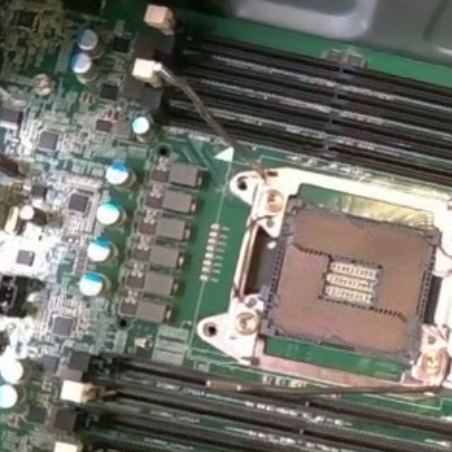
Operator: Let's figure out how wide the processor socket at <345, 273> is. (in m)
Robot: 0.058
